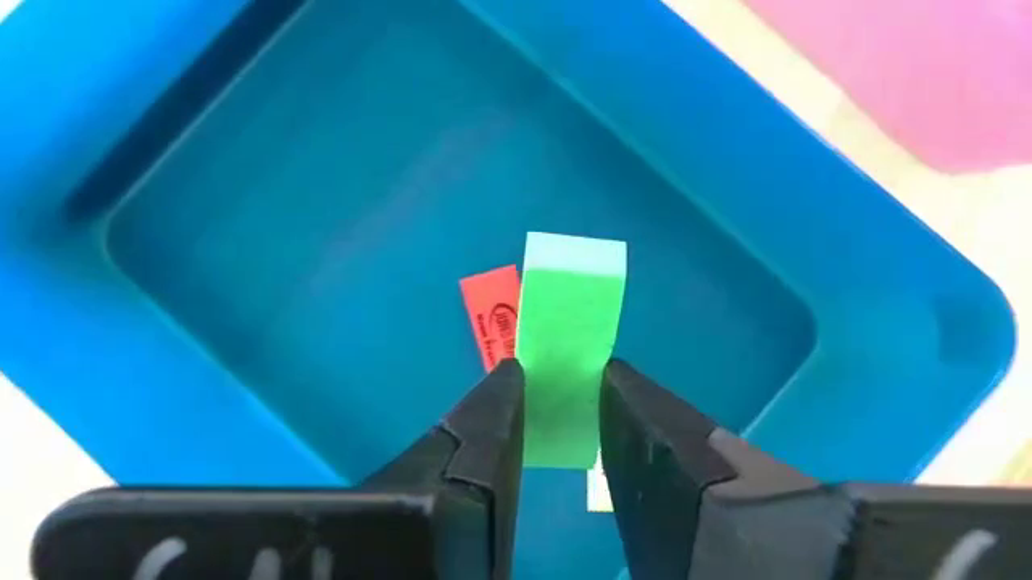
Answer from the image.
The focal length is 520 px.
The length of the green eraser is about 4.4 cm.
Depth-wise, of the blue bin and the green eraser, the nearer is the green eraser.
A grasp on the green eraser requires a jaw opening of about 1.7 cm.
